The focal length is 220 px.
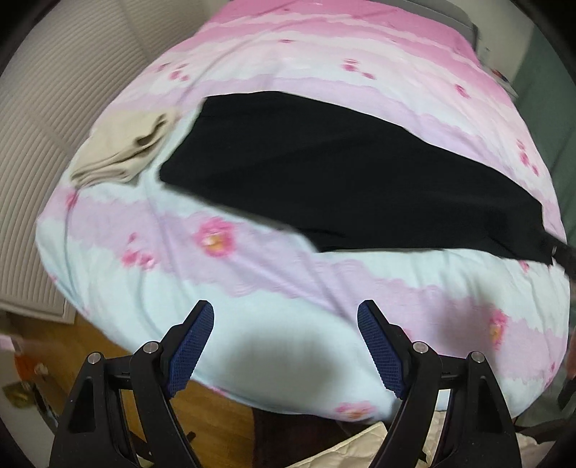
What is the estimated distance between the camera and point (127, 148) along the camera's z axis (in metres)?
0.36

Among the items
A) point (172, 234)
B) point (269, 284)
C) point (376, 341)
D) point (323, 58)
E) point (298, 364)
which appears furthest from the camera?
point (323, 58)

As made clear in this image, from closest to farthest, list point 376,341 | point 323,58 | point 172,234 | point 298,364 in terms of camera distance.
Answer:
point 376,341 → point 298,364 → point 172,234 → point 323,58

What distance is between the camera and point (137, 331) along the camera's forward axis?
0.28m

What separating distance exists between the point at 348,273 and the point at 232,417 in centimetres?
88.3

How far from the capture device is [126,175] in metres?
0.39

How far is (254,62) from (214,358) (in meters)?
0.68

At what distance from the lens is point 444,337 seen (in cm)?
24.5

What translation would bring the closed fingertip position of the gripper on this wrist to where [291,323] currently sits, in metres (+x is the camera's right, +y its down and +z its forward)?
(0.009, 0.065, 0.144)

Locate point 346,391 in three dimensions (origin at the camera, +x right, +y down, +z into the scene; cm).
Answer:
(7.9, 18.9, 23.4)

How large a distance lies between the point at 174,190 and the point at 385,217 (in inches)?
14.61

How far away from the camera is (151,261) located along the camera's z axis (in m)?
0.34

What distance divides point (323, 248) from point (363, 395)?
0.21m

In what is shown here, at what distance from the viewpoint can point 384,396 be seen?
0.741 feet

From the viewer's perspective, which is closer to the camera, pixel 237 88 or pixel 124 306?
pixel 124 306

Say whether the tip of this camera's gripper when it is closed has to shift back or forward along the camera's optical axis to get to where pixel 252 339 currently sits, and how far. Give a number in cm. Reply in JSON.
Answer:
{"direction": "forward", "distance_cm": 13.9}

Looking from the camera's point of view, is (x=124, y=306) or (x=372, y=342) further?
(x=124, y=306)

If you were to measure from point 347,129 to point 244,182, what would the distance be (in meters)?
0.21

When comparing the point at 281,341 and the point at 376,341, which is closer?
the point at 376,341

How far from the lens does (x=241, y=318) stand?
0.28 metres

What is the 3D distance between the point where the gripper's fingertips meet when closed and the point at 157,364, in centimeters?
8.1

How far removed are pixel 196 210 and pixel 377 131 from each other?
355 millimetres

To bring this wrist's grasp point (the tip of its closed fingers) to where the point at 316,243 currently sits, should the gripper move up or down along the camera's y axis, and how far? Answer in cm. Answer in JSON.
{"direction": "up", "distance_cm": 3.7}

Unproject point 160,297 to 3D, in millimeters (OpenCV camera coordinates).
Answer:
(-197, 82, 308)

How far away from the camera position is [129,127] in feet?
1.32

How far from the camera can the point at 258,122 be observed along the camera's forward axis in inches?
14.57

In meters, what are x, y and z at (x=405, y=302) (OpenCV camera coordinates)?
(0.171, 0.080, 0.274)
